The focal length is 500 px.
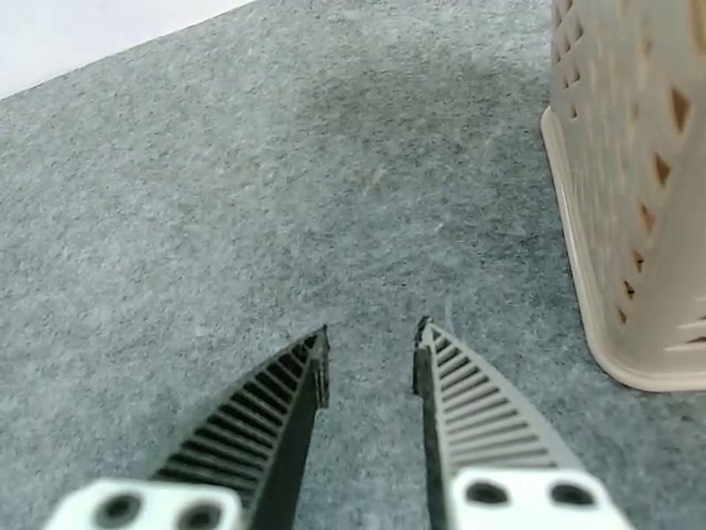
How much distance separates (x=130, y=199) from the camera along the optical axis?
300 mm

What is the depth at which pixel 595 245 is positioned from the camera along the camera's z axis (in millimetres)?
172

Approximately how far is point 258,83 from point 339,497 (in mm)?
259

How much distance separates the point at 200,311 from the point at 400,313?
0.320 feet

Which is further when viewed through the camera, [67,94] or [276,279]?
[67,94]

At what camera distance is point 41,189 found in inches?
13.20

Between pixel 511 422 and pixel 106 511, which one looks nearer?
pixel 106 511

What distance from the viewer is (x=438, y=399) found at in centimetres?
10.4

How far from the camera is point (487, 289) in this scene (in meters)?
0.199

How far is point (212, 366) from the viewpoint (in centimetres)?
21.8

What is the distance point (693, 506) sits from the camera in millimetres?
143

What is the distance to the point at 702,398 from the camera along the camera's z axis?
15.7 centimetres

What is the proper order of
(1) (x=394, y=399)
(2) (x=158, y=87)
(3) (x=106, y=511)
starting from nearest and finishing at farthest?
(3) (x=106, y=511) → (1) (x=394, y=399) → (2) (x=158, y=87)

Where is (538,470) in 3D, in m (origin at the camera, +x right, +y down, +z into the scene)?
(0.030, 0.034, 0.082)

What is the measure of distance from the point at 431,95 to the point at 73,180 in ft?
0.777

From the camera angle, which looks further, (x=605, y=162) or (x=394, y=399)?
(x=394, y=399)

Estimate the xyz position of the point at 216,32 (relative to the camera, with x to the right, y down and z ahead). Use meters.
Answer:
(-0.104, -0.178, 0.384)

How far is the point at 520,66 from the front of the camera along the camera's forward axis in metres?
0.263

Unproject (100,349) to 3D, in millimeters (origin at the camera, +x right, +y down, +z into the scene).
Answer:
(-121, 41, 242)

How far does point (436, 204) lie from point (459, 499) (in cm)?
16.8

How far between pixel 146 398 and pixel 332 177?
0.450 feet

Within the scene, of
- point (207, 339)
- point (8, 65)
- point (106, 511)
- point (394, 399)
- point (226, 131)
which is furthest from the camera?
point (8, 65)

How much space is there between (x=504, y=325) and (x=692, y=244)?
8.6cm
